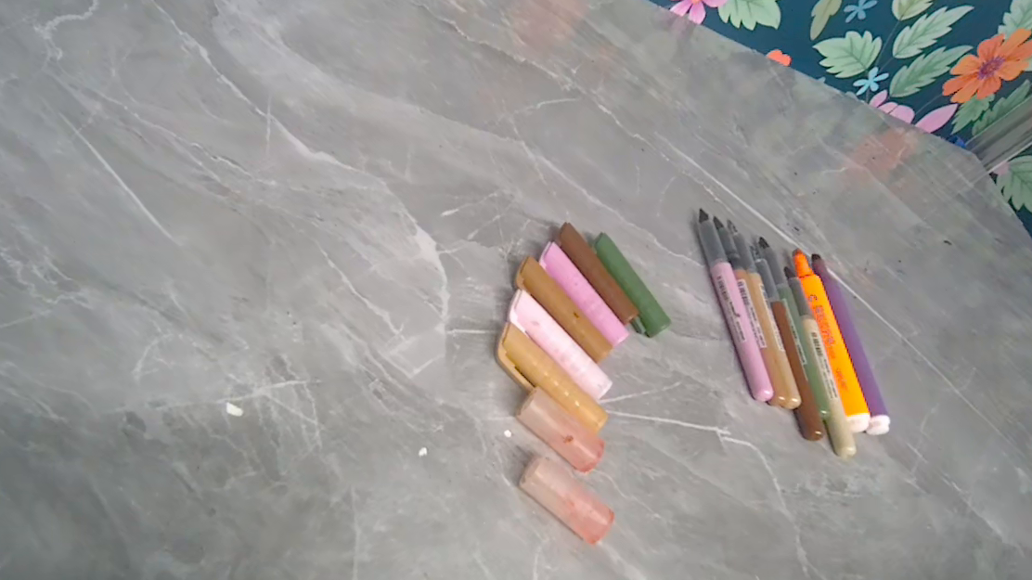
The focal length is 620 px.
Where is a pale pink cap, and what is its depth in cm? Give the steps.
Pixel: (555, 261)
Endpoints: (544, 249), (621, 342)
Apparent size = √((621 − 544)² + (342 − 249)²) = 121 px
Actual size ≈ 5.6 cm
Distance = focal length × actual size ÷ apparent size = 620 × 5.6 ÷ 121 = 28.7 cm
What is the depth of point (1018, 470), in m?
0.425
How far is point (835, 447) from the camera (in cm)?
34.4
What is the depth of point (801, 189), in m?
0.493
